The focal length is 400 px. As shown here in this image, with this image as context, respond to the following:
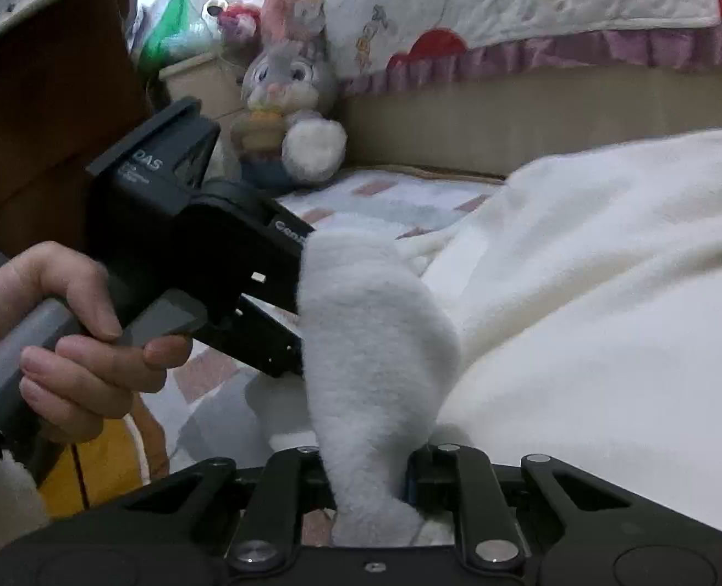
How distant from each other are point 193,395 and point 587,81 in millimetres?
542

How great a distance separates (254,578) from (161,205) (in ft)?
0.503

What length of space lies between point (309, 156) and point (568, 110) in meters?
0.461

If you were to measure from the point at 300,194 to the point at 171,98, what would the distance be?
0.412 metres

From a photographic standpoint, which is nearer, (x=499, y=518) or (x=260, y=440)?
(x=499, y=518)

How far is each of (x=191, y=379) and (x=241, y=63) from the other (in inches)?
31.59

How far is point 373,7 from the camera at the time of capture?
2.002ft

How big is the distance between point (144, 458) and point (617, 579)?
0.322 meters

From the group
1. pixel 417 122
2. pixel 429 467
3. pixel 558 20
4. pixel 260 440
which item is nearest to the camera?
pixel 429 467

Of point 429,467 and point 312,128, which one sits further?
point 312,128

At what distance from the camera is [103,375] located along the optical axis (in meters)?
0.156

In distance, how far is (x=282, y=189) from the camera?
0.813 metres

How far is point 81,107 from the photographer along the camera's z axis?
1.689 ft

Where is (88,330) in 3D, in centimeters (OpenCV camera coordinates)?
(-12.6, 1.3, 15.8)

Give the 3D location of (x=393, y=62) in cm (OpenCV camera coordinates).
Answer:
(5.5, -41.4, 64.4)

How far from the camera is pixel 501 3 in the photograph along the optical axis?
0.414 meters

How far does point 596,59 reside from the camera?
1.162 ft

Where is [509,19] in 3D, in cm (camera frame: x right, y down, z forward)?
(18.5, -36.3, 41.8)

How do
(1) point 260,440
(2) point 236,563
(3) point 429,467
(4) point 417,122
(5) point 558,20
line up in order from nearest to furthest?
(2) point 236,563 → (3) point 429,467 → (1) point 260,440 → (5) point 558,20 → (4) point 417,122

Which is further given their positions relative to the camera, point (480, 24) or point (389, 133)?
point (389, 133)

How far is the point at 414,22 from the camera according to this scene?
556mm

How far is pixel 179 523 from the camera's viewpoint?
5.7 centimetres

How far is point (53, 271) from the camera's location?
5.93 inches
